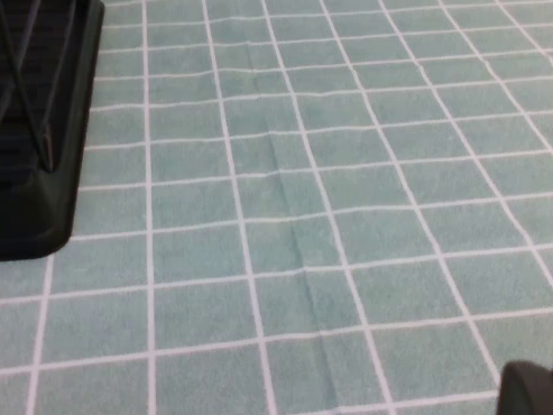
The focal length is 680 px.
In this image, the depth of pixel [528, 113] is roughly 46 centimetres.
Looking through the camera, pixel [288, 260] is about 36 centimetres away.
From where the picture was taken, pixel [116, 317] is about 33 centimetres away.
